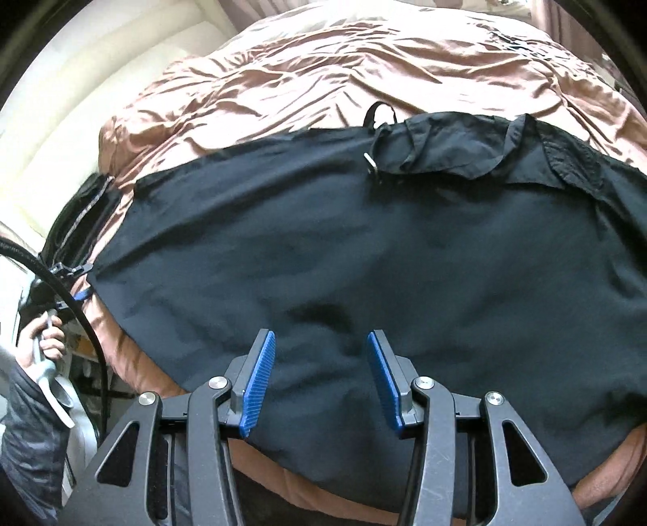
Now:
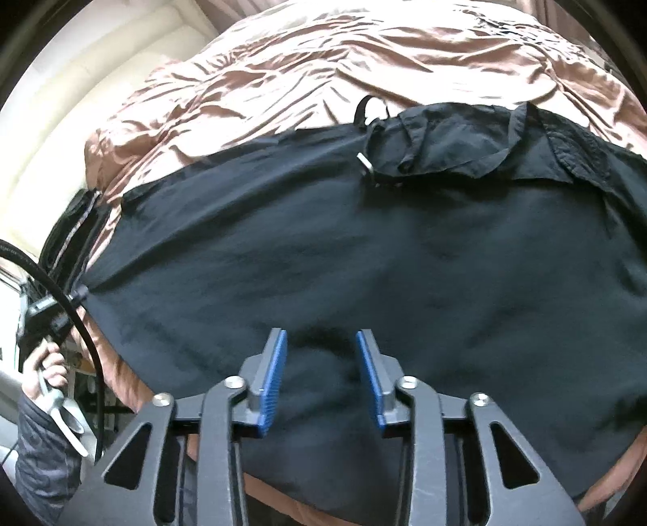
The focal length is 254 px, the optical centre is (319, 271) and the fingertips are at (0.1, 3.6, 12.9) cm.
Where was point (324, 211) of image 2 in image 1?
[330, 202]
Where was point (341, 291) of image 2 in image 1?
[341, 272]
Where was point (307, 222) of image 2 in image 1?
[314, 212]
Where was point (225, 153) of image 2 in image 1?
[239, 148]
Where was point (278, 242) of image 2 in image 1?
[286, 228]
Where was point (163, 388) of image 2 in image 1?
[166, 359]
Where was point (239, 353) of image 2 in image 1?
[243, 327]
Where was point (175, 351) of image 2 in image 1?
[180, 324]
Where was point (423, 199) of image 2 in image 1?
[422, 195]
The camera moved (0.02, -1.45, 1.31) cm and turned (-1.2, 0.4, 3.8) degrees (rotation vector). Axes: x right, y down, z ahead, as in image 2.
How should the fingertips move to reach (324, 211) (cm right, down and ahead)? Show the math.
Same point in image 1: (330, 202)
Lens distortion: too large to triangulate
Estimated depth ≈ 17.4 cm
Right of the camera = (x − centre x) × depth ÷ focal length = (324 − 319) × 17.4 ÷ 254 = 0.3 cm
Down from the camera = (y − centre y) × depth ÷ focal length = (211 − 271) × 17.4 ÷ 254 = -4.1 cm
Offset = (right, down, depth) − fingertips = (0.3, -4.1, 17.4) − (0.1, 3.6, 12.9) = (0.2, -7.7, 4.5) cm
Between the fingers? no
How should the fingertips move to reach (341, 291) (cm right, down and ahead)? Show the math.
Same point in image 1: (341, 272)
Lens distortion: small
Without the rotation = (341, 272) rotated by (1.2, -0.4, -3.8) degrees = (339, 265)
Parallax in y = 265 − 291 = -26 px
Pixels from centre = 265 − 271 = -6 px
Depth = (focal length × move down − pixels from centre × move ahead) ÷ parallax = (254 × (-1.45) − (-6) × 1.31) ÷ (-26) = (-368.3 − (-7.86)) ÷ (-26) = -360.44 ÷ (-26) = 13.9 cm
Right of the camera = (x − centre x) × depth ÷ focal length = (341 − 319) × 13.9 ÷ 254 = 1.2 cm
Down from the camera = (y − centre y) × depth ÷ focal length = (291 − 271) × 13.9 ÷ 254 = 1.1 cm
Offset = (right, down, depth) − fingertips = (1.2, 1.1, 13.9) − (0.1, 3.6, 12.9) = (1.1, -2.5, 1.0) cm
Between the fingers? no
